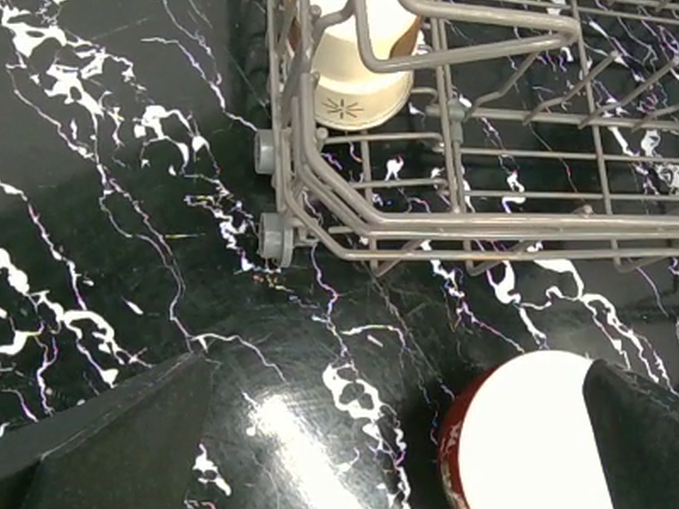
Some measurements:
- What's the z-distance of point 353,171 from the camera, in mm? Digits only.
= 437
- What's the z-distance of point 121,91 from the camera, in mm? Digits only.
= 417
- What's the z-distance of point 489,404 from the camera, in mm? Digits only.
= 328
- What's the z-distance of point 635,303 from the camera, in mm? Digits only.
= 459
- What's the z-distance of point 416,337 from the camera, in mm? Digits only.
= 415
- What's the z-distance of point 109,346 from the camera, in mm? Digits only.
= 374
